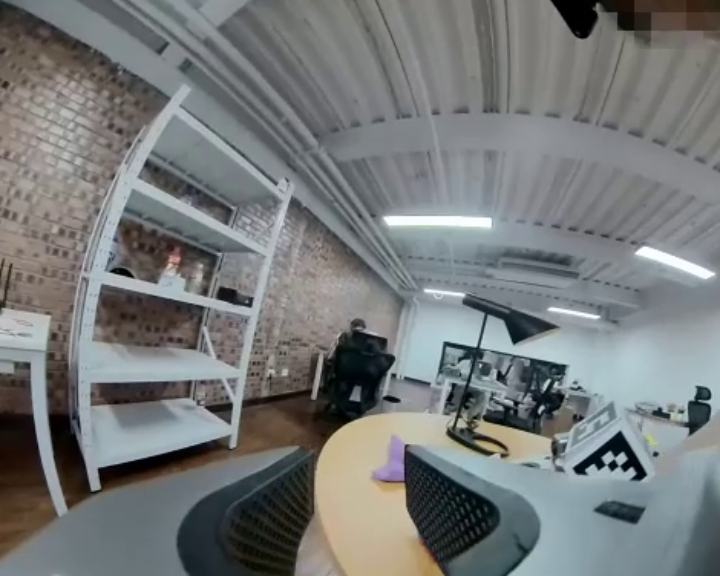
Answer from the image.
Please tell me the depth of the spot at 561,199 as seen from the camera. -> ~2.17 meters
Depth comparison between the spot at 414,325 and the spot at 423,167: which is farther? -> the spot at 414,325
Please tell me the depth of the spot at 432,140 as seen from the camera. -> ~1.81 meters
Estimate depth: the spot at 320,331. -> ~3.24 meters
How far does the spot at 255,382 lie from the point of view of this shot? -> ~2.19 meters
